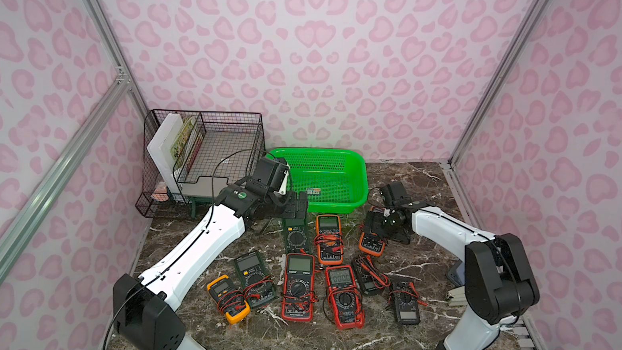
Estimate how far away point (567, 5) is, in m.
0.748
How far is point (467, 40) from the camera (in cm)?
90.4
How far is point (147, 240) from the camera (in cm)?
101.5
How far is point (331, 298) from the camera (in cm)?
83.4
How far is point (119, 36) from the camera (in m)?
0.879
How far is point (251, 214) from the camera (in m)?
0.549
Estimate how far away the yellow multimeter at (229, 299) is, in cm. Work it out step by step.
Physical size ≈ 14.6 cm
Edge pixels: (215, 279), (243, 319)
Size in pixels = sqrt((243 - 215)^2 + (319 - 279)^2) = 49 px
Focal length ≈ 300 px
Distance = focal length * physical size / size in pixels = 300 * 14.6 / 49 = 89.4 cm
